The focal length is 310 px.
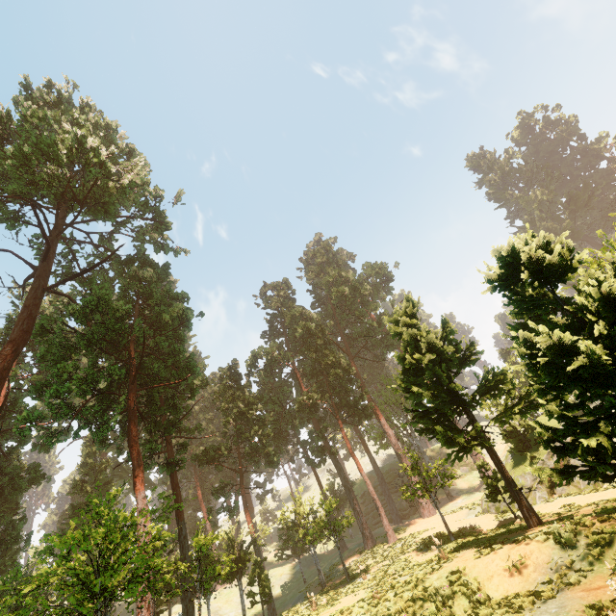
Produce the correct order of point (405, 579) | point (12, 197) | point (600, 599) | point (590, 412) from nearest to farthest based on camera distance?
point (590, 412), point (600, 599), point (405, 579), point (12, 197)

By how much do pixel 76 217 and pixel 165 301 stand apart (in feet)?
38.1

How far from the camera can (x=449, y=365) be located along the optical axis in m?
15.0

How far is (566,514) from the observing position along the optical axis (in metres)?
14.7

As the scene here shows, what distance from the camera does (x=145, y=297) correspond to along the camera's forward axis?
29.5 meters

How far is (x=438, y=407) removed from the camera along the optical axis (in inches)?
559

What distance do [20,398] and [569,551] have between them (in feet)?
161

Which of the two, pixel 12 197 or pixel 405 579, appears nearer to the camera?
pixel 405 579

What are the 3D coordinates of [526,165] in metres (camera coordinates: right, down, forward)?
(53.90, -35.18, 75.81)

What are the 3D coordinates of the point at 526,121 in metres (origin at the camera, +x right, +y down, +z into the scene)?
(54.94, -46.94, 77.62)

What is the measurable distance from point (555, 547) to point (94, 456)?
176ft

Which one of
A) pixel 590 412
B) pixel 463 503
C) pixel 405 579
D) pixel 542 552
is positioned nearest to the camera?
pixel 590 412

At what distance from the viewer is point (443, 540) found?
2070 centimetres

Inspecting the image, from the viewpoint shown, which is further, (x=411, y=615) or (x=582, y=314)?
(x=411, y=615)

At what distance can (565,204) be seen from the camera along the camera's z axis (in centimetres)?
6638

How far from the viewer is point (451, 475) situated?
2164cm

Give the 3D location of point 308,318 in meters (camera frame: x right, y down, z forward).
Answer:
(0.07, 1.53, 46.50)

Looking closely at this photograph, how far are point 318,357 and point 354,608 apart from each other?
103 feet

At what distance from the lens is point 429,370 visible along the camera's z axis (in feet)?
48.8

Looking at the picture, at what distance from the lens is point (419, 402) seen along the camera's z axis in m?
16.3

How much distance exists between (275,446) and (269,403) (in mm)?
6558

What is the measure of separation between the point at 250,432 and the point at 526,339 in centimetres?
3257
